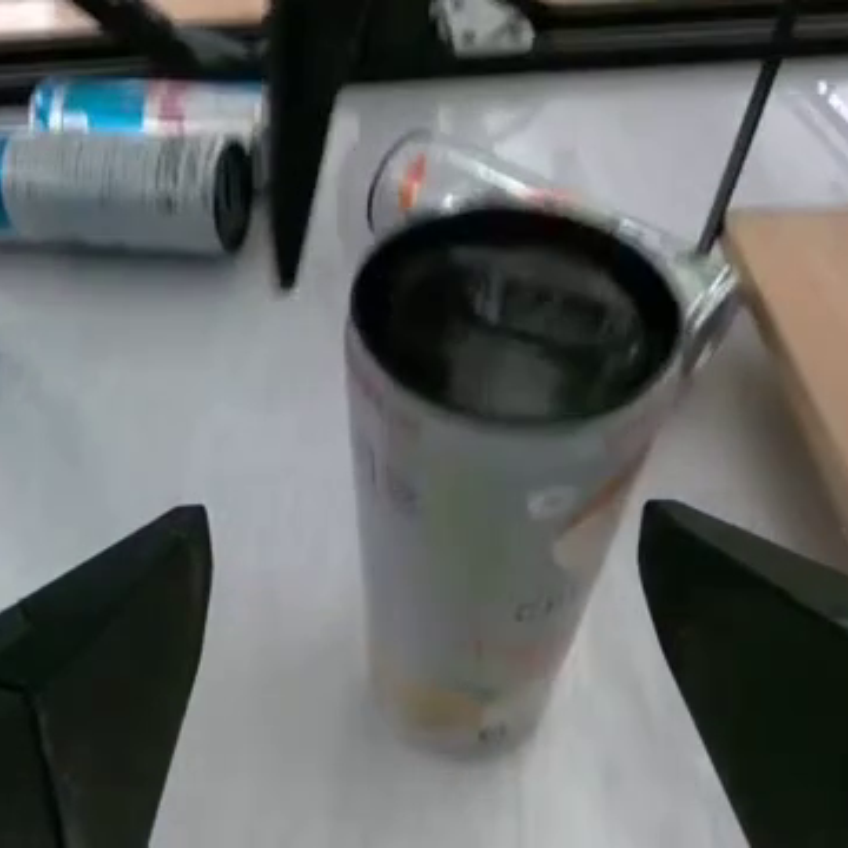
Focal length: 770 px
Find the offset of the canned beverage at pixel column 526, row 342 from the fingertip point, expressed in the gripper frame. I need it in inches. A rough figure will do. Return JSON. Use signs: + is right and down and forward.
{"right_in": 1, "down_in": -1, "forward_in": 1}
Sideways adjustment for the can at pixel column 123, row 191 in inches? A rough figure will do. Return JSON. Count right as positive.
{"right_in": -5}
fingertips to the can at pixel column 123, row 191, forward component along the approach axis only in inches? A rough figure will do. Return JSON.
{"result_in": 11}
